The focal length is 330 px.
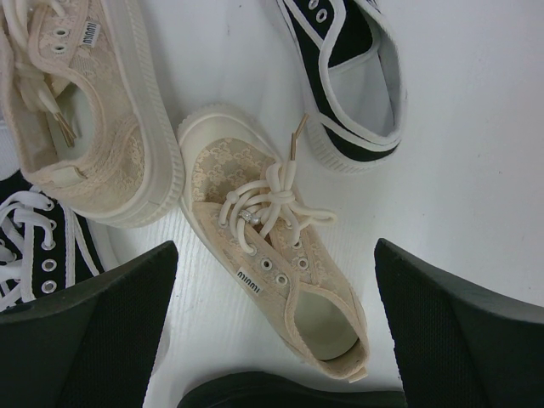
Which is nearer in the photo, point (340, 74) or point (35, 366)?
point (35, 366)

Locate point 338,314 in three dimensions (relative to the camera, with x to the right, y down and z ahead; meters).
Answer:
(0.049, 0.086, 0.264)

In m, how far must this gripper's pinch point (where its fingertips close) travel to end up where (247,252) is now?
0.104

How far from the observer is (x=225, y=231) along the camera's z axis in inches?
10.15

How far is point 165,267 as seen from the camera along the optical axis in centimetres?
13.3

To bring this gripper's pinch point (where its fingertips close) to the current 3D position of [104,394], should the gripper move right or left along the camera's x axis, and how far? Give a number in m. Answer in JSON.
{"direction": "left", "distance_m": 0.044}

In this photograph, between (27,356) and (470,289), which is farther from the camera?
(470,289)

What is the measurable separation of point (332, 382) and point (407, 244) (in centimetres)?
15.8

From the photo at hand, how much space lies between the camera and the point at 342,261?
1.069ft

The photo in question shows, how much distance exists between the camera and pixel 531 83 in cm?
33.1

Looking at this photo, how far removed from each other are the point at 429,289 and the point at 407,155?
10.07 inches

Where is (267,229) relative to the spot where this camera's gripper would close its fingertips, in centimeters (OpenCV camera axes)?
(-0.5, 0.0, 9.7)

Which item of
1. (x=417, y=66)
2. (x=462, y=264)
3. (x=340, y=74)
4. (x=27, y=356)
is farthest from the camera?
(x=462, y=264)

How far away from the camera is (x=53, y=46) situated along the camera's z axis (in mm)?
192

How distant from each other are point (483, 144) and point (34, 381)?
0.381 m

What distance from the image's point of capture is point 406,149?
1.062 ft

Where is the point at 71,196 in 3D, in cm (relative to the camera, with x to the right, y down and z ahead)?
(-11.6, -0.5, 18.7)

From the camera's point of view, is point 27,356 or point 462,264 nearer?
point 27,356

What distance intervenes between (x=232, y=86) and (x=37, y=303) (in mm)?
260

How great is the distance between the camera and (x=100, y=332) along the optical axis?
3.38 inches

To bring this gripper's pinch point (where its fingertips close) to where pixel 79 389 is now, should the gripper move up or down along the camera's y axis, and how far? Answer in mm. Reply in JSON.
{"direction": "down", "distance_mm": 25}

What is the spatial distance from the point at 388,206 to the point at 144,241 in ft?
0.766

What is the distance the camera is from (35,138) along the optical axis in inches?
8.35

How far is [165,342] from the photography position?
31.2 cm

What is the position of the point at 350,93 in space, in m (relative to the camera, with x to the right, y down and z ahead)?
(0.066, -0.099, 0.296)

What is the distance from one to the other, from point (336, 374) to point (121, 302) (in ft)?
0.636

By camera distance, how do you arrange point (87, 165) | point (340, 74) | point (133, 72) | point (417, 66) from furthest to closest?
point (417, 66), point (340, 74), point (133, 72), point (87, 165)
